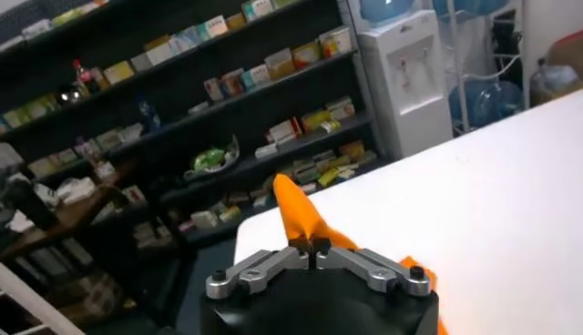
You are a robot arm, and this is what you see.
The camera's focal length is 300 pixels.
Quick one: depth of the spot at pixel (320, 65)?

1.50m

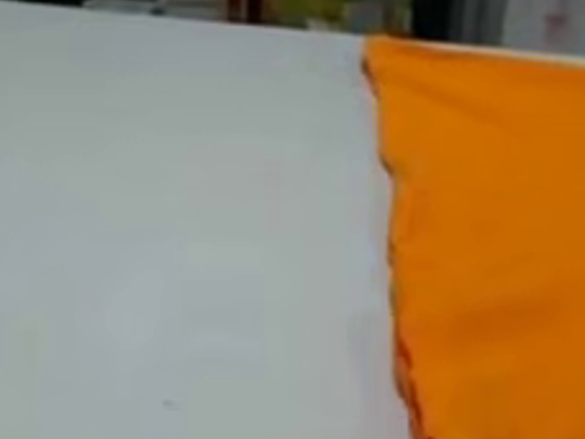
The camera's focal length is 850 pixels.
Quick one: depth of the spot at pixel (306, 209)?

0.40m

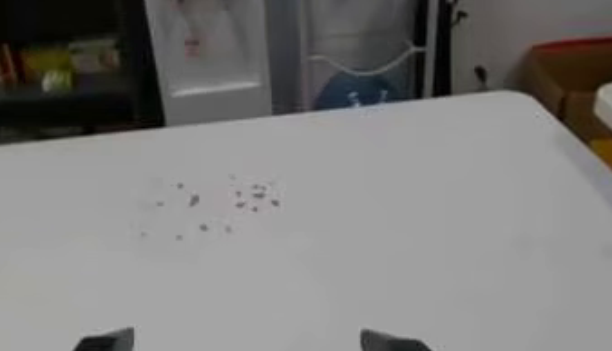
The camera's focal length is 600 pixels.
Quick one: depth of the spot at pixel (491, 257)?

0.43m

